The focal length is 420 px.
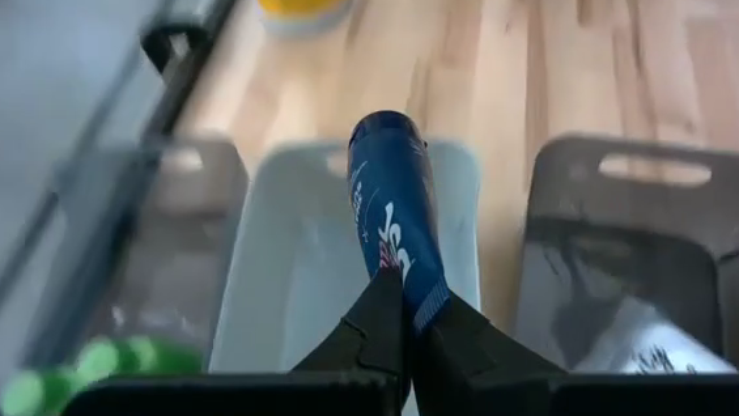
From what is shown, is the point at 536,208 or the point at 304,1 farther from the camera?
the point at 304,1

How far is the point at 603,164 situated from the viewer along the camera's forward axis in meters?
0.265

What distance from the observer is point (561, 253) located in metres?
0.294

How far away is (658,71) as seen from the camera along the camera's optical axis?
1.170 feet

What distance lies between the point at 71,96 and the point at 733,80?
7.165ft

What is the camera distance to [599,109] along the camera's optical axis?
13.69 inches

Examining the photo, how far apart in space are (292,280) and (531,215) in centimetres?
17.9

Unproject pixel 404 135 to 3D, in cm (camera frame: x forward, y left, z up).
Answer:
(13.4, -1.1, 2.3)

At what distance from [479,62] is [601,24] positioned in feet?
0.385

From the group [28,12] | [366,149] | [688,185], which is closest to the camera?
[366,149]

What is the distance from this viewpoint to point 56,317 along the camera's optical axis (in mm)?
299

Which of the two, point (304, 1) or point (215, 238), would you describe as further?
point (304, 1)

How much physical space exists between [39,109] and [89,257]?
6.418 ft

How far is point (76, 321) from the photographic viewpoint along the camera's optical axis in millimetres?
311

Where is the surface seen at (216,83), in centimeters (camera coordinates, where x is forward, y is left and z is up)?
(42.6, 15.5, 12.6)

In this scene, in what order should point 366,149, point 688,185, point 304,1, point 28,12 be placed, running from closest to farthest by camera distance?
point 366,149 → point 688,185 → point 304,1 → point 28,12

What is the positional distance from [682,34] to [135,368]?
483 mm

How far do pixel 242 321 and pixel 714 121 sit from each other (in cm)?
37.4

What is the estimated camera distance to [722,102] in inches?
13.16

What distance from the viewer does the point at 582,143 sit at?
0.804 ft

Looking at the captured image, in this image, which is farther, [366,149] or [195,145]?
[195,145]

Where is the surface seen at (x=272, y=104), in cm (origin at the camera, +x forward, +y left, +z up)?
(40.2, 9.2, 9.9)

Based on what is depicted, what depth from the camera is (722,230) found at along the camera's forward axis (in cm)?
26.6
